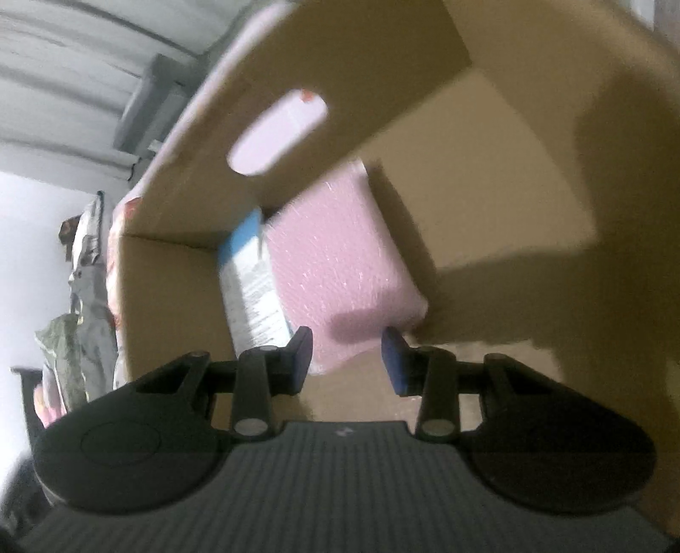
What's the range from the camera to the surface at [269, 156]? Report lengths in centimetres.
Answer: Estimated at 19.5 cm.
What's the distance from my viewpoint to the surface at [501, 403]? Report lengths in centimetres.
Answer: 6.3 cm or so.
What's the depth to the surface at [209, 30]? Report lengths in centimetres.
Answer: It's about 160.8 cm away.
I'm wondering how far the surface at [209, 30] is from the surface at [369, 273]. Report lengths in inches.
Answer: About 92.2 in.
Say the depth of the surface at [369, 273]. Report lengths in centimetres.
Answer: Maybe 16.5 cm.
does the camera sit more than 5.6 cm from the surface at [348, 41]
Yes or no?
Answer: yes
